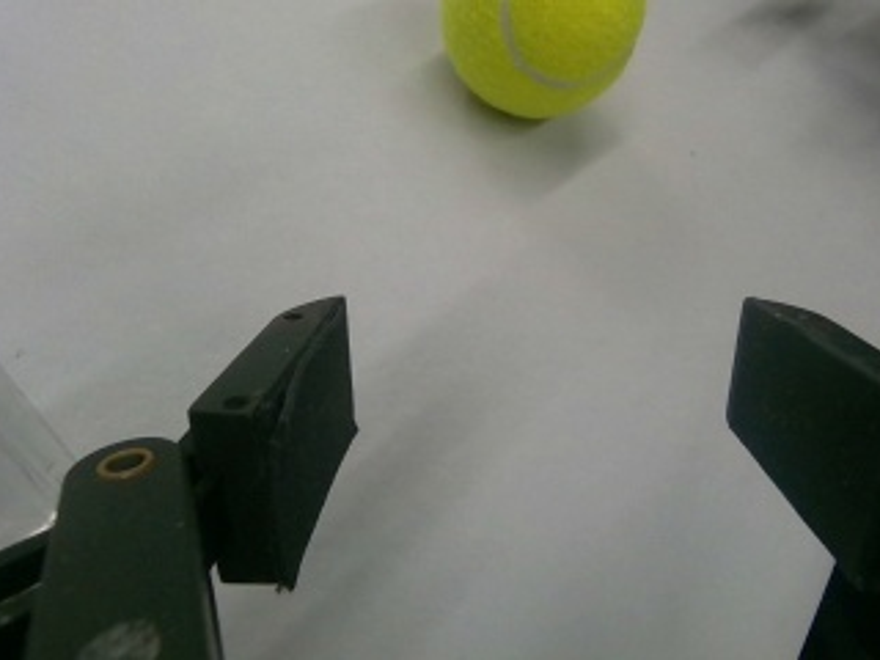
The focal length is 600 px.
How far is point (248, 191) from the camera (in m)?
0.171
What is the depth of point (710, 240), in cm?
22.1
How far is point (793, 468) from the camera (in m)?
0.089
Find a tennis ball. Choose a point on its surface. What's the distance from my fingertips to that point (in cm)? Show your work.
Where the fingertips would meet: pixel (534, 340), depth ≈ 11.2 cm
Tennis ball: pixel (540, 50), depth ≈ 17.5 cm
Forward = object depth - fingertip depth = 17.5 - 11.2 = 6.3 cm
Right of the fingertips ≈ 0.7 cm
Down from the fingertips ≈ -8.4 cm
Straight-line distance = √(forward² + right² + down²) = √(6.3² + 0.7² + (-8.4)²) = 10.5 cm
